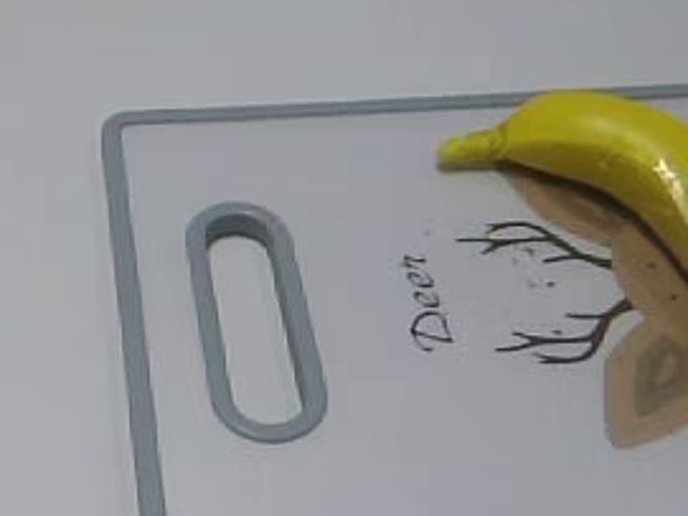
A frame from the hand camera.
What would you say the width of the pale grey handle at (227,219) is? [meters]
Best guess: 0.042 m.
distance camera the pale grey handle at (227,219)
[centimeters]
About 48.6 cm from the camera.
